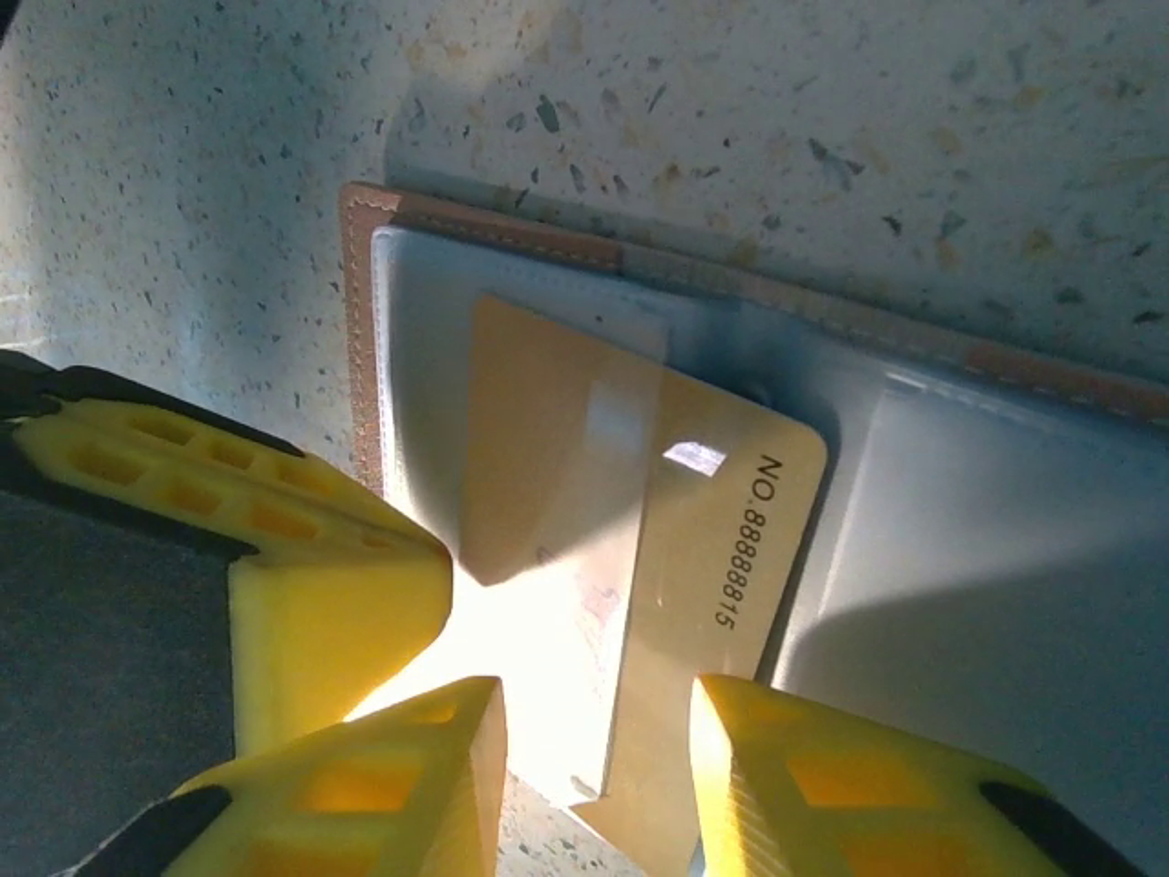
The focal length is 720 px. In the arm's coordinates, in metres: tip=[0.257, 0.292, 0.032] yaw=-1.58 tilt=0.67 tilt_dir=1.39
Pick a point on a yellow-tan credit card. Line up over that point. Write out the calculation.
Yellow-tan credit card: at (731, 530)
Where the gripper would land: (671, 645)
Offset right in the image ≈ 0.009 m
Offset up in the image ≈ 0.021 m
Image right, in the arm's axes = (cos(yaw), sin(yaw)) = (cos(-1.58), sin(-1.58)) = (-0.009, -1.000)
Image up, in the arm's axes = (-sin(yaw), cos(yaw)) = (1.000, -0.009)
Move = offset right × image right + offset up × image up = 0.009 × (-0.009, -1.000) + 0.021 × (1.000, -0.009) = (0.021, -0.009) m
Target = tip + move = (0.257, 0.292) + (0.021, -0.009) = (0.278, 0.283) m
Distance to move = √(0.021² + (-0.009)²) = 0.023 m
Lined up before moving (within 0.02 m)? 0.023 ≥ 0.02, so no
